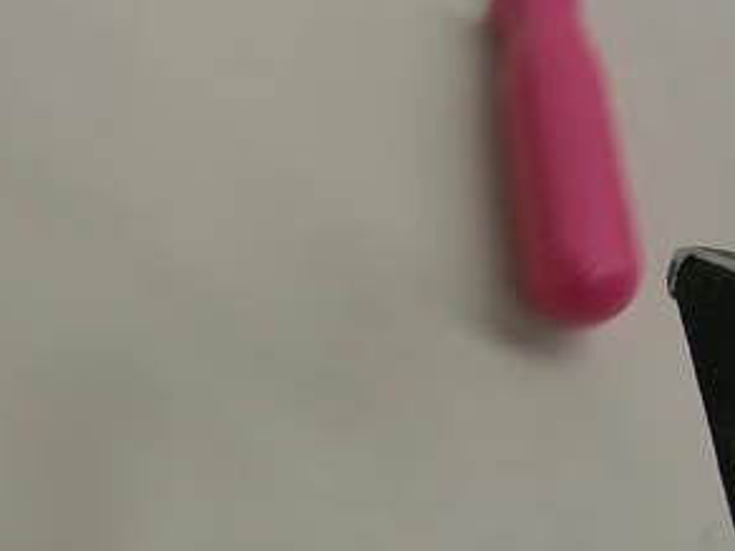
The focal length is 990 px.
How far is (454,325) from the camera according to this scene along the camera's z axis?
0.605ft

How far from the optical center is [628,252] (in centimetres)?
18.9

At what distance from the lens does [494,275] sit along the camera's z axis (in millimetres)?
195

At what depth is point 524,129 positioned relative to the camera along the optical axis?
0.211 m

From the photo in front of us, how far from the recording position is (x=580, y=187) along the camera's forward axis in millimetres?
198

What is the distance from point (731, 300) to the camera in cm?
9.2

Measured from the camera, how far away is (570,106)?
0.210m

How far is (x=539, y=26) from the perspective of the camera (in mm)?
224
